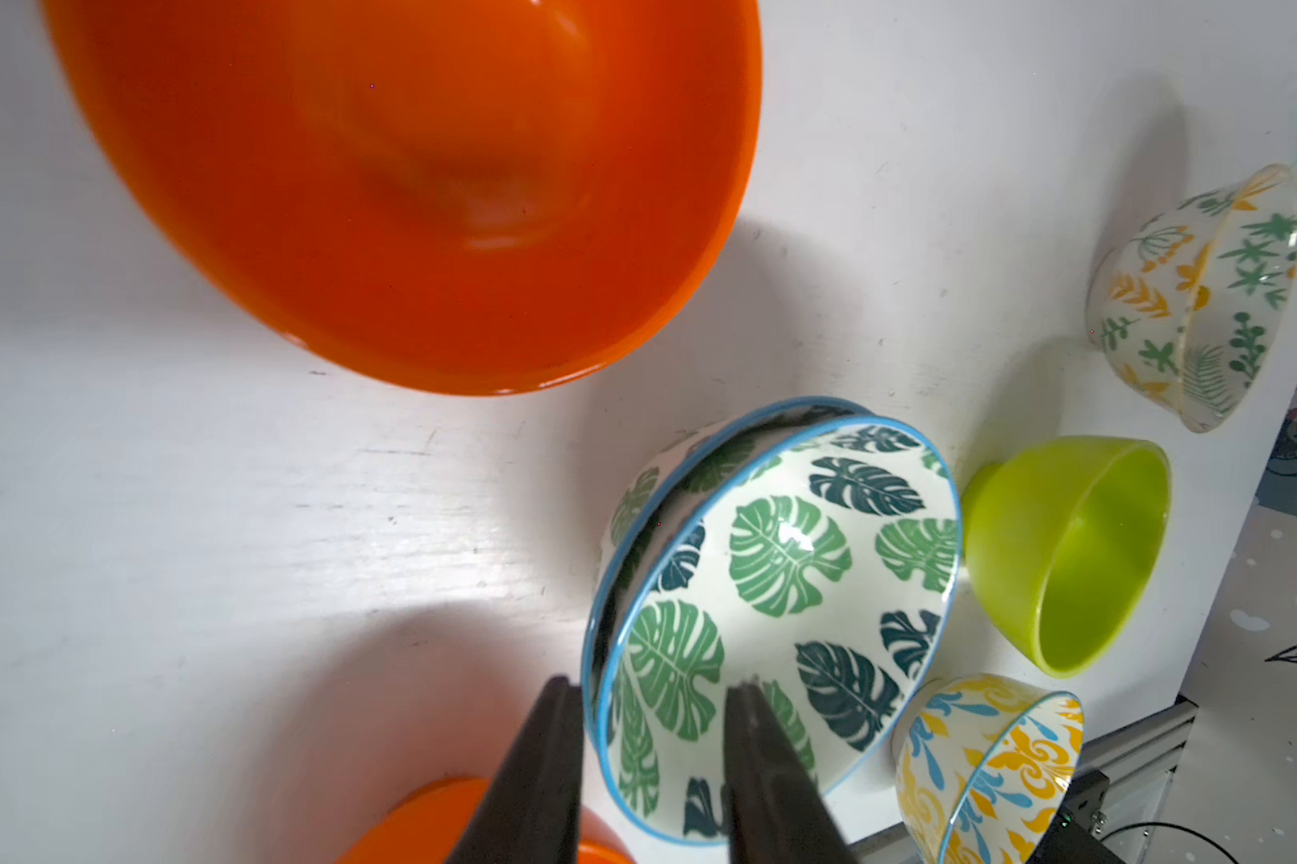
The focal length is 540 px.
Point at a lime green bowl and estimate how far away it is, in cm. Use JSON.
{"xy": [1068, 510], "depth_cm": 22.5}
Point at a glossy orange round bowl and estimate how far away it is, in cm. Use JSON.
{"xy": [429, 127], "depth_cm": 12.8}
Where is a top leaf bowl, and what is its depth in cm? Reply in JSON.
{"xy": [800, 577], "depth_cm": 20.0}
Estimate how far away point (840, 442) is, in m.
0.151
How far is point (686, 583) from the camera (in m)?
0.183
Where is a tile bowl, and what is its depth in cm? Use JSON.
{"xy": [1186, 298], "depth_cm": 24.2}
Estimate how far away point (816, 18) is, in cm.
18.2
